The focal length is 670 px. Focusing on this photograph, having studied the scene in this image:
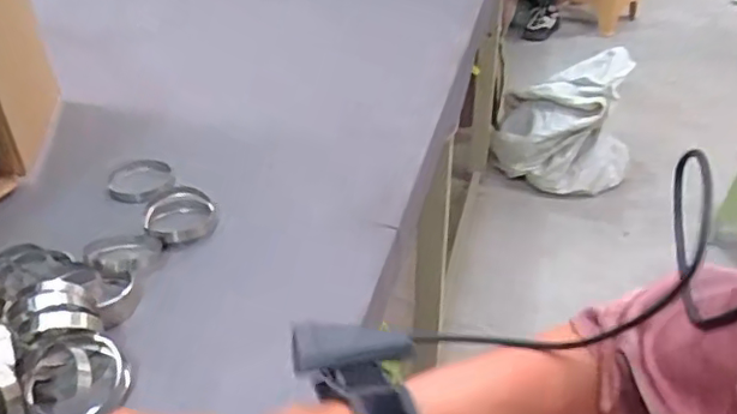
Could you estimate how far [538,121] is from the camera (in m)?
2.02

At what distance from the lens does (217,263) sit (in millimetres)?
677

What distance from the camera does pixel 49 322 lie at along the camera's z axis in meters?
0.51

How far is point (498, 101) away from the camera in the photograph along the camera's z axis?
7.218 ft

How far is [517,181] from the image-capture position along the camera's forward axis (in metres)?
2.06

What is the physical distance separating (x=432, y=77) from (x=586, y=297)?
0.74 m

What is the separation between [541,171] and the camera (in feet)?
6.57

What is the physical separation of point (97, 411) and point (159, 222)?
0.812 feet

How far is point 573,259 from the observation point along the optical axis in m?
1.77

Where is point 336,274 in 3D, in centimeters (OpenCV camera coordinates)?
(-3.2, 6.7, 67.2)

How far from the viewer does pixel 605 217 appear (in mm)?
2003

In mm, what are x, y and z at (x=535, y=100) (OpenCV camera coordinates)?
(519, -330, 2061)

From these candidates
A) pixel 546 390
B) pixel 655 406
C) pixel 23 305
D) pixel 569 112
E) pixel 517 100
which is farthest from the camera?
pixel 517 100

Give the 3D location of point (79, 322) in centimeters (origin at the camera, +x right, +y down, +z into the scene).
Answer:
(-21.9, 8.8, 51.5)

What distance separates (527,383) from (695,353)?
9.6cm

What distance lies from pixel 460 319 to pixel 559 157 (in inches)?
27.23

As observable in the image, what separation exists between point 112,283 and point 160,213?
0.10 meters

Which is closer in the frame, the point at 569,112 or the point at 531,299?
the point at 531,299

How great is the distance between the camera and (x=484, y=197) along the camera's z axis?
6.487ft

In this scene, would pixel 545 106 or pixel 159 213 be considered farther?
pixel 545 106

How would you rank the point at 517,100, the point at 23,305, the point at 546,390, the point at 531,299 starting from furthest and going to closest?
the point at 517,100, the point at 531,299, the point at 23,305, the point at 546,390

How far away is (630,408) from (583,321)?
0.07 m

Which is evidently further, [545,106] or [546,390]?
[545,106]
